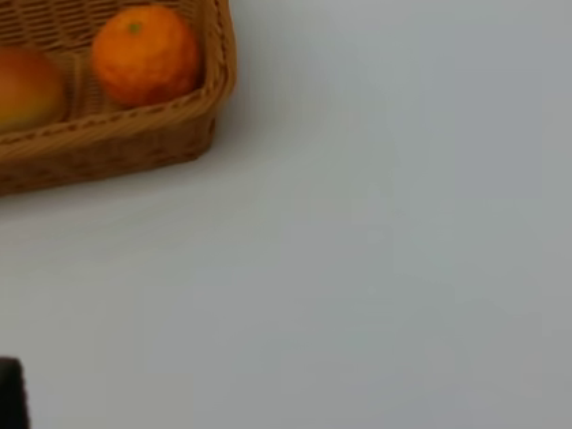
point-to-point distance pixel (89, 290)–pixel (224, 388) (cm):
10.9
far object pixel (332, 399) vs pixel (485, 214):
pixel (485, 214)
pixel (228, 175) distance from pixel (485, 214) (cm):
16.3
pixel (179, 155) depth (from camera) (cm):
53.0
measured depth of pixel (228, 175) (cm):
52.7
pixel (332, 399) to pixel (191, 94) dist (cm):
19.6
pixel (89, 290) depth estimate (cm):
48.1
